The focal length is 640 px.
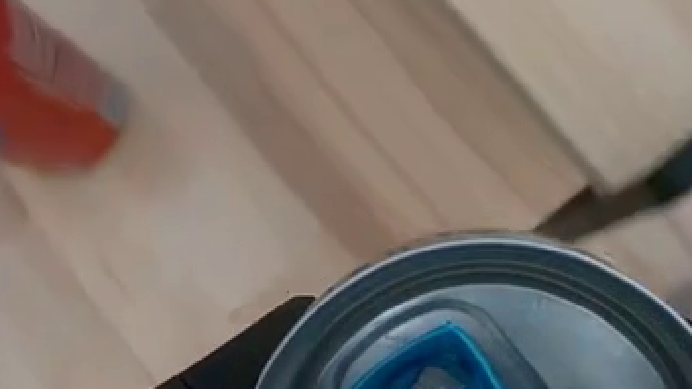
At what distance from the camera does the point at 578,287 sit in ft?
0.225

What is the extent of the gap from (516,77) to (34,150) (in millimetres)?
216

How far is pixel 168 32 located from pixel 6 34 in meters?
0.121

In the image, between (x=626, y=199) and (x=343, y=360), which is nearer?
(x=343, y=360)

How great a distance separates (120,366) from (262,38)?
0.606 ft

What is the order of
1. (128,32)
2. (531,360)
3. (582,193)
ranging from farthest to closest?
(128,32) > (582,193) > (531,360)

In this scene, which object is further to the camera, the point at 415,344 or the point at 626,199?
the point at 626,199

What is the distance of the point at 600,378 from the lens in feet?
0.219

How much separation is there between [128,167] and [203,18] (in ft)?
0.295

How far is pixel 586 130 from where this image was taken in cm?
18.4

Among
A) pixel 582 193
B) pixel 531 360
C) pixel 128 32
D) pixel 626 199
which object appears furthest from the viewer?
pixel 128 32

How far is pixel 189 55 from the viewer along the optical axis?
354 millimetres

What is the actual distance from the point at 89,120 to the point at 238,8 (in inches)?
4.00

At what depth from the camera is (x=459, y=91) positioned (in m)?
0.341

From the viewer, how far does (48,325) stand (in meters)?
0.335

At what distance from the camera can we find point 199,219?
0.338 m

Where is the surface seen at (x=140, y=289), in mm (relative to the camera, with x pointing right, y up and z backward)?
(-103, -49, -334)

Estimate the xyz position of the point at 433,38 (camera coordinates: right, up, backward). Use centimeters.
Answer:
(4.8, 8.5, -34.7)

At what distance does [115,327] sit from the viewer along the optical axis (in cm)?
33.2

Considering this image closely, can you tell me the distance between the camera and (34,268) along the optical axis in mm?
340

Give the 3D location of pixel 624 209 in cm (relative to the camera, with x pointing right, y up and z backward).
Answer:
(8.1, -0.4, -17.8)

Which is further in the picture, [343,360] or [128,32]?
[128,32]

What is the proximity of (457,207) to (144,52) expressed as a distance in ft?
0.613
